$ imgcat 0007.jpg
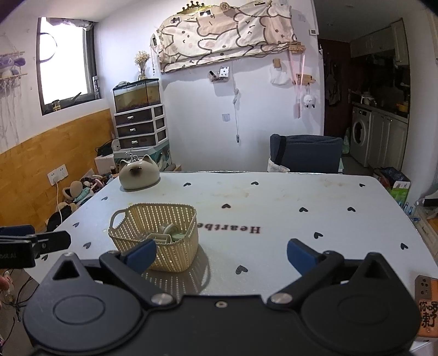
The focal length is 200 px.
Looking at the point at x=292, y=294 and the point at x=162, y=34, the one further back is the point at x=162, y=34.
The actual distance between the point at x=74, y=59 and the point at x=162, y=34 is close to 32.6 in.
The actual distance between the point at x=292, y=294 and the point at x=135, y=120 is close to 57.4 in.
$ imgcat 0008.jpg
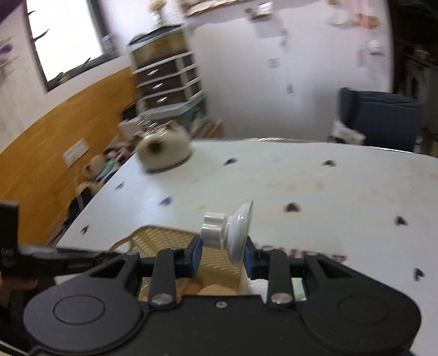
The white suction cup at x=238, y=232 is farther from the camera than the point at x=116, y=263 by 2.0 in.
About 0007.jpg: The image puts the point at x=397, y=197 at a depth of 54.8 in.
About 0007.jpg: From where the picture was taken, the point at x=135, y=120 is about 49.6 in away.
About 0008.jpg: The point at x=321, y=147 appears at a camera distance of 19.5 in.
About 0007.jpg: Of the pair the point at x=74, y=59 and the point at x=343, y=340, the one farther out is the point at x=74, y=59.
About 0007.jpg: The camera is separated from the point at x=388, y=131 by 65.9 in.
